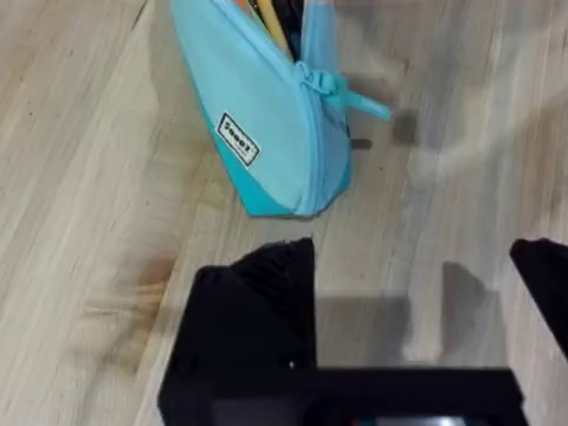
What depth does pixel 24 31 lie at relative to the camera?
13.33 inches

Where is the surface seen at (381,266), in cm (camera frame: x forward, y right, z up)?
(29.1, 6.7, -3.7)

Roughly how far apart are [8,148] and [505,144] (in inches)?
14.10

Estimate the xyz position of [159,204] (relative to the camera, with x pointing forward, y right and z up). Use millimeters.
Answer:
(302, -85, 6)

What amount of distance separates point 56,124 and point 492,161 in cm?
31.8

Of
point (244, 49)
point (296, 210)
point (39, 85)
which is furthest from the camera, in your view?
point (39, 85)

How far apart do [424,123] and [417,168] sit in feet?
0.124

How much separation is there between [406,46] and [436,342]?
228 mm

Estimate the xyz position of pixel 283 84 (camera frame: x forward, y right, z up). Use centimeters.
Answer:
(22.8, 0.0, 6.7)

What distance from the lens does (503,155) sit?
0.315 metres

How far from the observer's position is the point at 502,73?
33.5cm

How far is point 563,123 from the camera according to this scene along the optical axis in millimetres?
323

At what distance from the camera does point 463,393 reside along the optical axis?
0.247ft

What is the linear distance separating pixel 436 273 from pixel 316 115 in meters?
0.143

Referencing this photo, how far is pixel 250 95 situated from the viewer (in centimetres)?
24.8

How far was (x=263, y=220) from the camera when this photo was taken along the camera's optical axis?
0.300 m

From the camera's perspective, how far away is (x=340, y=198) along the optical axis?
1.000 ft

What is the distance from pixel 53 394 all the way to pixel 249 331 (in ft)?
0.738

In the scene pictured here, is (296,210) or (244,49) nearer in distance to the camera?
(244,49)

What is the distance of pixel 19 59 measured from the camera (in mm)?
332

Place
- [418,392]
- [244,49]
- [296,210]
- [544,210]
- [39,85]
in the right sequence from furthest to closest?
[39,85] > [544,210] > [296,210] > [244,49] > [418,392]

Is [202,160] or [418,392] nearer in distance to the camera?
[418,392]

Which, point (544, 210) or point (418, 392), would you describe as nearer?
point (418, 392)
